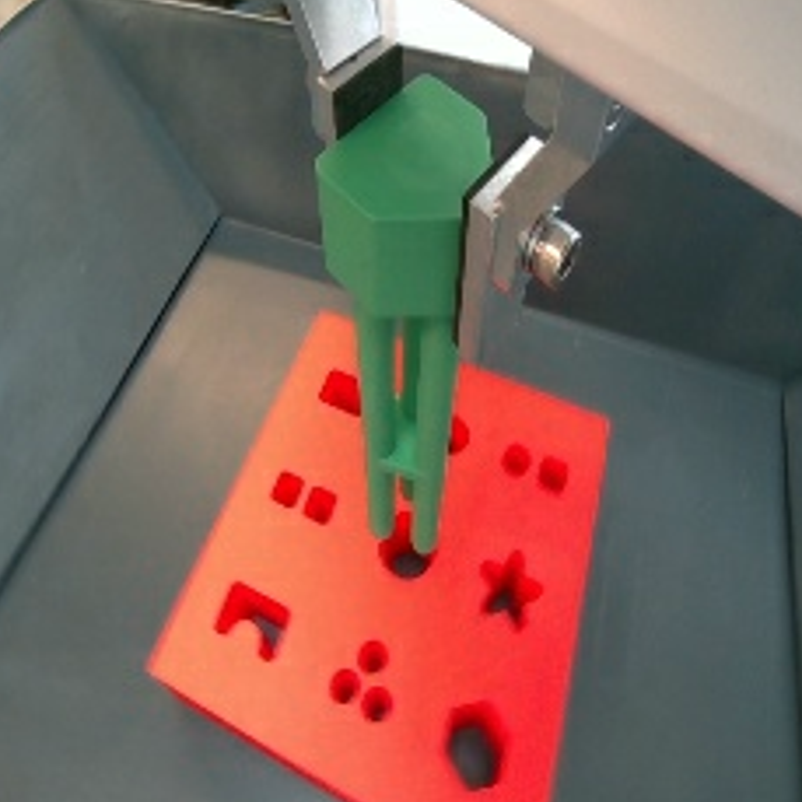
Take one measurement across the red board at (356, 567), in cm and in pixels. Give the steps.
True size ~ 22.8 cm
Endpoints: (222, 516), (571, 650)
Size in the image = sqrt((571 - 222)**2 + (650 - 516)**2) = 374 px
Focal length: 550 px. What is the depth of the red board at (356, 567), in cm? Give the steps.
Depth = focal length * true size / size in the image = 550 * 22.8 / 374 = 33.5 cm
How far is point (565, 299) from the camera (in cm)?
47.4
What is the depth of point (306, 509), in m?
0.37
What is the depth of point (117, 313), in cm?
47.8
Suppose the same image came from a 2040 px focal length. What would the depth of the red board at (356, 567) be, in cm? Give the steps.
Depth = focal length * true size / size in the image = 2040 * 22.8 / 374 = 124.4 cm
